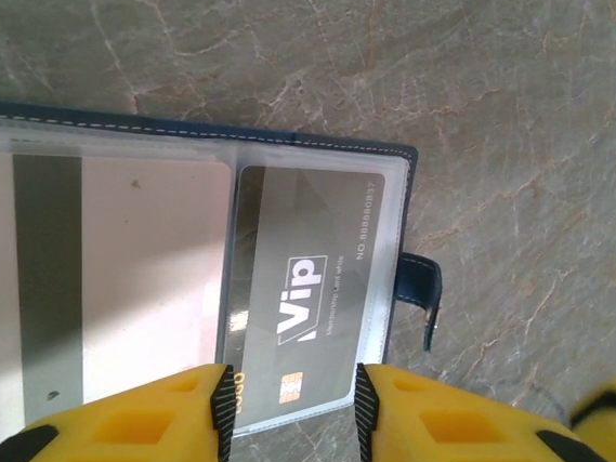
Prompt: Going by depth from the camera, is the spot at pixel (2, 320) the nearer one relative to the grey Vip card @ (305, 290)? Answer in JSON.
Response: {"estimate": true}

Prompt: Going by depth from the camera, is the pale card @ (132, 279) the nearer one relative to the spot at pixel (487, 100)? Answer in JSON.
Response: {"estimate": true}

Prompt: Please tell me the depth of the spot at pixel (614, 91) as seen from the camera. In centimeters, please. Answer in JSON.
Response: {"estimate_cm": 25.2}

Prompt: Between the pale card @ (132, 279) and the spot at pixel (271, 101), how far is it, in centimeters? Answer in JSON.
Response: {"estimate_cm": 6.4}

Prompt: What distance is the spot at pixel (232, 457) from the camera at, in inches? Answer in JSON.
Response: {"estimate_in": 6.2}

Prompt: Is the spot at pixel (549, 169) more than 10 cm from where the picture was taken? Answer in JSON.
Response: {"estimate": true}

